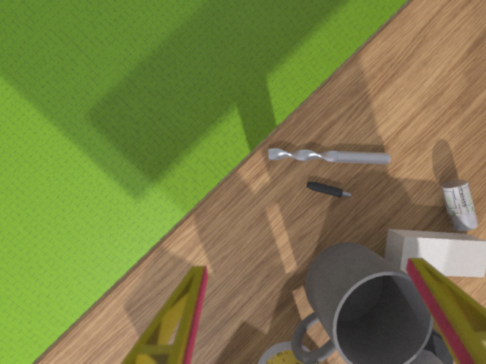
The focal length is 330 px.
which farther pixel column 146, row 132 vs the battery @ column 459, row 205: Pixel column 146, row 132.
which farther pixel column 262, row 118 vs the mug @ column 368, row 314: Pixel column 262, row 118.
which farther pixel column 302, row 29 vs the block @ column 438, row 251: Pixel column 302, row 29.
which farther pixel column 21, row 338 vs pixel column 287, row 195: Pixel column 21, row 338.
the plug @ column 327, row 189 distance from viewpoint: 0.330 m.
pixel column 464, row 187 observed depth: 0.325 m.
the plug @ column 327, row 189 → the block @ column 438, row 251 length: 0.131 m.
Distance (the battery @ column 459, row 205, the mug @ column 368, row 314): 0.152 m.
